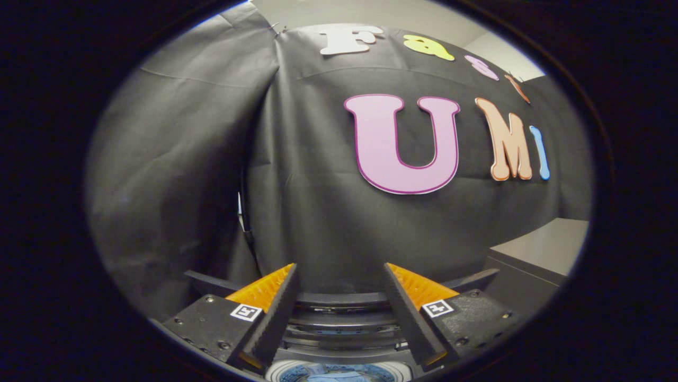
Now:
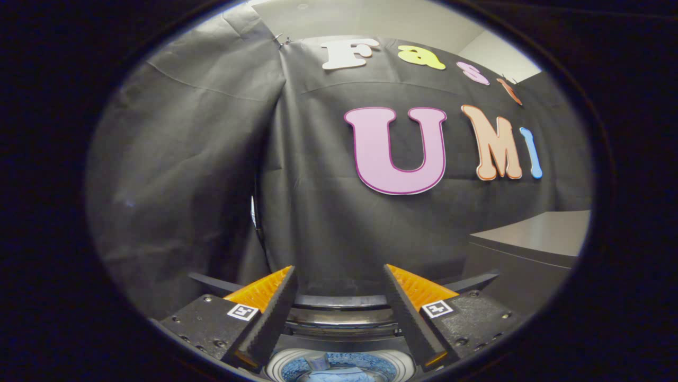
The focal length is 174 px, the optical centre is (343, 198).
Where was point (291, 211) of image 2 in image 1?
[282, 212]
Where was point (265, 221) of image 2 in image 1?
[253, 223]
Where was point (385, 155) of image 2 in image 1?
[391, 148]
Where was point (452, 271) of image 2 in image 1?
[457, 276]
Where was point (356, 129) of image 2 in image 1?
[358, 118]
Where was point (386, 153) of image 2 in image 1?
[393, 146]
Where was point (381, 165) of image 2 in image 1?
[386, 160]
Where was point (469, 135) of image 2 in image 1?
[483, 130]
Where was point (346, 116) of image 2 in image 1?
[347, 104]
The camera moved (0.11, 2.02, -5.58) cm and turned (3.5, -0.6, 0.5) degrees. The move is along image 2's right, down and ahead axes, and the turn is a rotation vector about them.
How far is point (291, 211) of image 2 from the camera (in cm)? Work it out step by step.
Match in image 1: (282, 212)
Lens distortion: small
Corrected for the turn = (282, 212) rotated by (-3.5, 0.6, -0.5) degrees = (284, 223)
Disparity in y = 223 − 211 = 12 px
Pixels from centre = 223 − 198 = 25 px
Depth = (focal length × move down − pixels from centre × move ahead) ÷ disparity = (174 × 2.02 − 25 × (-5.58)) ÷ 12 = (351.48 − (-139.5)) ÷ 12 = 490.98 ÷ 12 = 40.9 cm
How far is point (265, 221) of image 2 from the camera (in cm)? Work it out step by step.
Match in image 1: (253, 223)
Lens distortion: too large to triangulate
Depth ≈ 39.5 cm
